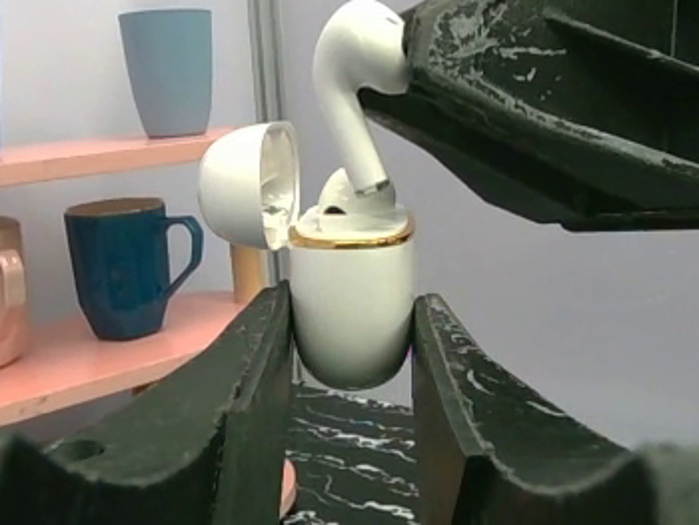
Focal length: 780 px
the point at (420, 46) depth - 12.1 cm
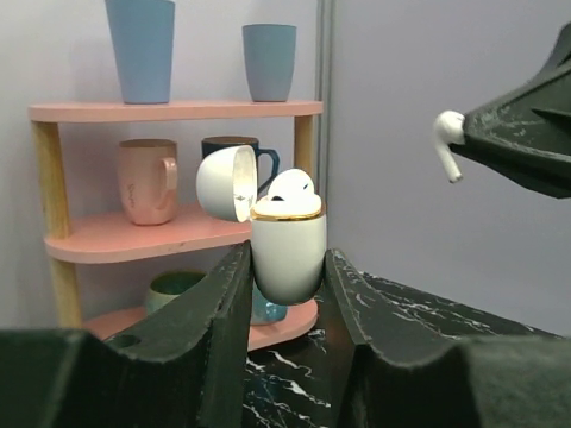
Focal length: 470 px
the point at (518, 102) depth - 20.3 cm
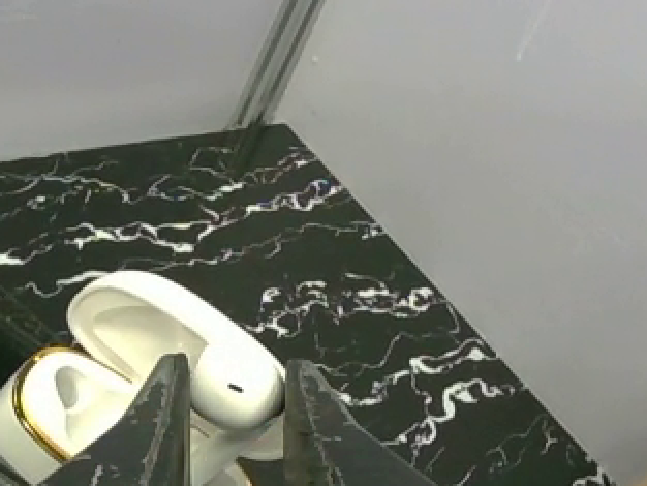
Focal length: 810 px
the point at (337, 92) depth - 88.0 cm
